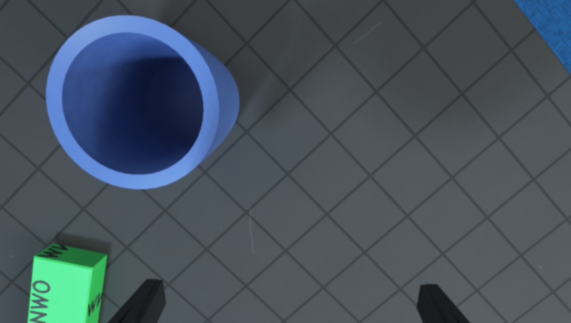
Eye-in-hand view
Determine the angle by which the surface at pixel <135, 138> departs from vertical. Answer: around 1°
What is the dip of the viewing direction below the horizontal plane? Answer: around 79°
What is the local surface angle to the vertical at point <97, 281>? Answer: around 0°
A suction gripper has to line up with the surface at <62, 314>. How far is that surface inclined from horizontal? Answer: around 0°
